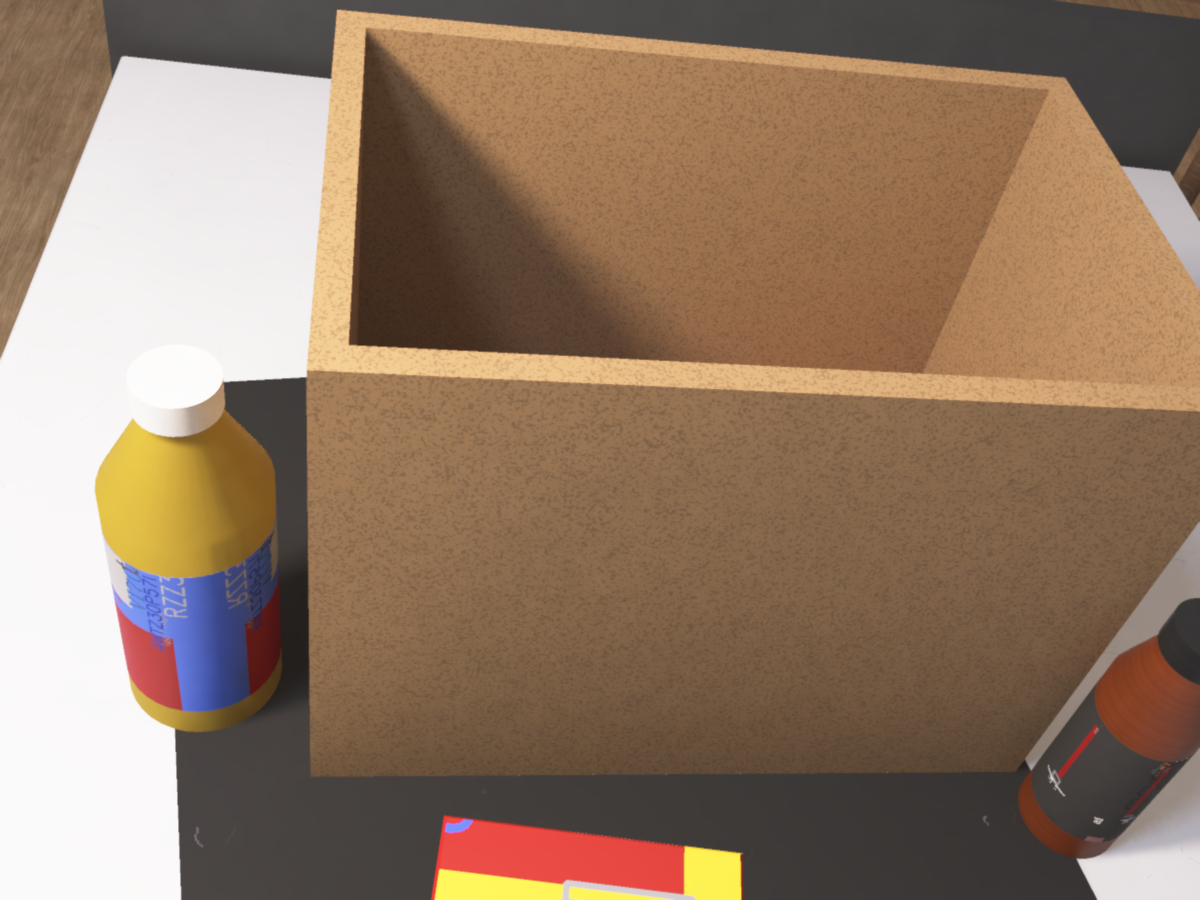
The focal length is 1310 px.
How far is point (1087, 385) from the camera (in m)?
0.41
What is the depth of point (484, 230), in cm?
56.6
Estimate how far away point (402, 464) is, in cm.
39.3
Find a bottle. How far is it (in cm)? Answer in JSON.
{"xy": [191, 547], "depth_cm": 44.3}
